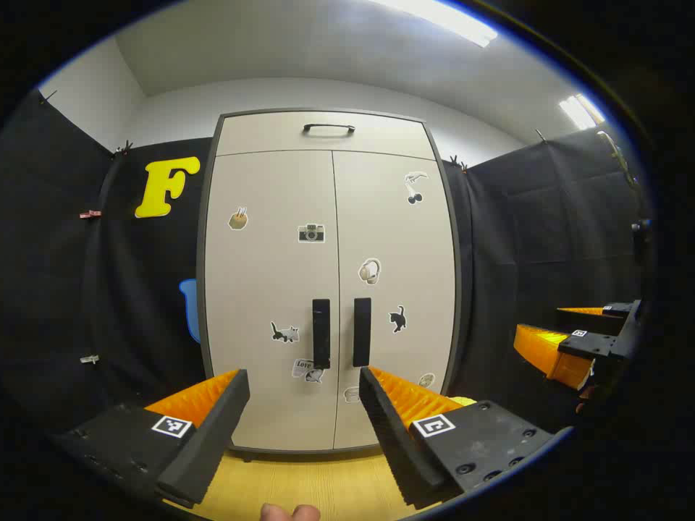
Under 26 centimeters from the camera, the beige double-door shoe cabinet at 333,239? no
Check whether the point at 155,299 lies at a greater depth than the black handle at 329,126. yes
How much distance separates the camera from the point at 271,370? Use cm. 39
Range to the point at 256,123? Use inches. 17
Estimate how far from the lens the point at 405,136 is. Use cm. 49
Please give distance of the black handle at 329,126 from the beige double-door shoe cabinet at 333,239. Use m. 0.31
